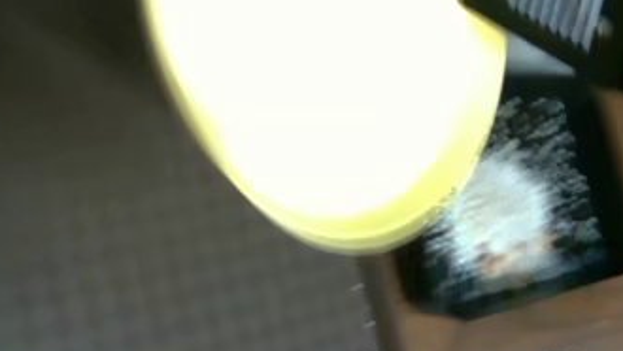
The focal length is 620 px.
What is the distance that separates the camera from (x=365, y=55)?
251mm

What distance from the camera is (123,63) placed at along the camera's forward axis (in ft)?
1.260

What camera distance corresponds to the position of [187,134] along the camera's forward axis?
1.306ft

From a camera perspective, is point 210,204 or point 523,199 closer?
point 210,204

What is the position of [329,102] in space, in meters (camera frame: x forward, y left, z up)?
(0.236, -0.006, 0.028)

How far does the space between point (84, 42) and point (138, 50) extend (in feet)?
0.117

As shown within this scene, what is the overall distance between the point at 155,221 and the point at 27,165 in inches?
3.22

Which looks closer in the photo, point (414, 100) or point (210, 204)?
point (414, 100)

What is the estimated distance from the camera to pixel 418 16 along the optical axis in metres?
0.275

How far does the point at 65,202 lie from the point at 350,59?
19.6 centimetres

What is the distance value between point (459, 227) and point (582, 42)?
26.5cm

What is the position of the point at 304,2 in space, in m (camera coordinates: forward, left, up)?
(0.226, 0.003, 0.064)

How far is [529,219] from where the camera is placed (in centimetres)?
55.3

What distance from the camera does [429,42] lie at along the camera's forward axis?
28.0cm

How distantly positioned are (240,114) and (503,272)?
378 mm

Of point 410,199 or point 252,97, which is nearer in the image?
point 252,97

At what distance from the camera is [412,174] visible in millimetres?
267

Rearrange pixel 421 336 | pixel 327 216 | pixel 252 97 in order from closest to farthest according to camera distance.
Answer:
1. pixel 252 97
2. pixel 327 216
3. pixel 421 336

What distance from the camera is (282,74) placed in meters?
0.218

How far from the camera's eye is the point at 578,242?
1.909 ft

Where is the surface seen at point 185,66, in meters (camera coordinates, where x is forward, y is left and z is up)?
(0.181, 0.038, 0.033)

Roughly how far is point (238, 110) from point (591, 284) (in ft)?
1.606

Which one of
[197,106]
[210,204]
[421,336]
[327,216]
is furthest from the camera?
[421,336]
